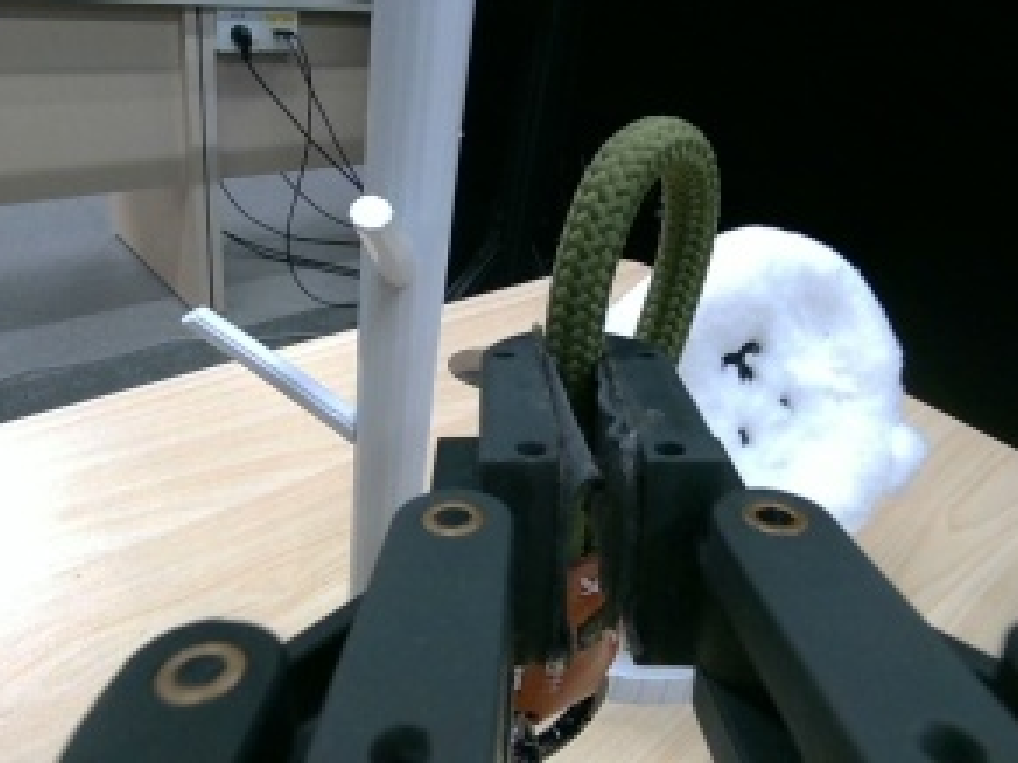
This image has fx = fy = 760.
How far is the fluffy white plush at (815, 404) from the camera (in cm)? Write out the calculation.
True size ≈ 12.3 cm
Endpoints: (724, 237), (873, 510)
Size in the image = √((873 - 724)² + (510 - 237)²) = 311 px
Depth = focal length × true size / size in the image = 760 × 12.3 / 311 = 30.1 cm
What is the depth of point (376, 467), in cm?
20.1
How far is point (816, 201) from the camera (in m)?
1.05
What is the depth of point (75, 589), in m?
0.31
